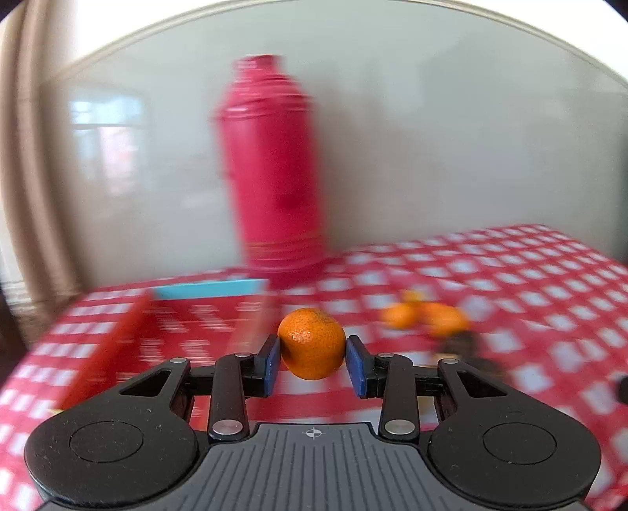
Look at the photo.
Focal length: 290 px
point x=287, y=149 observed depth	14.7 in
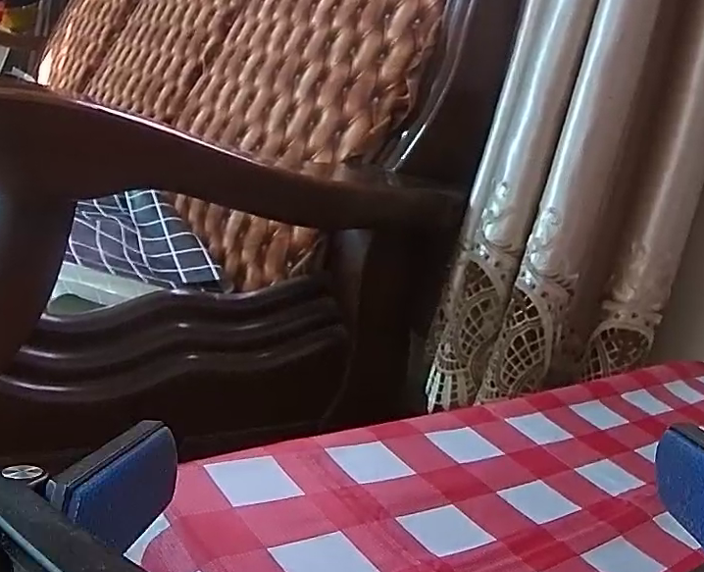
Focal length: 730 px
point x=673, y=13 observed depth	23.9 in
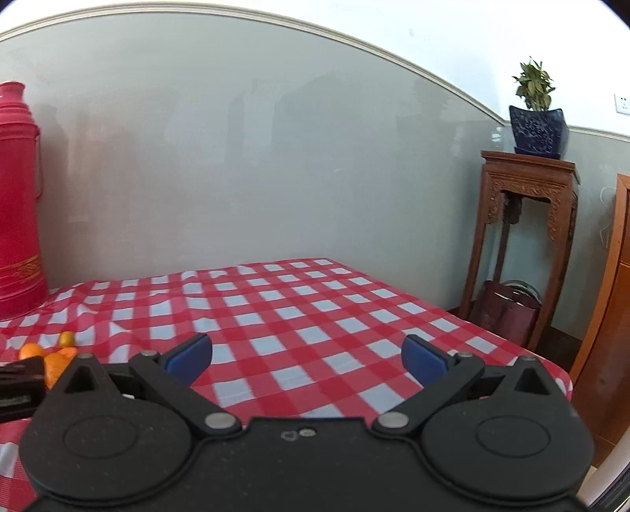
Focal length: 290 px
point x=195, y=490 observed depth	1.4 in
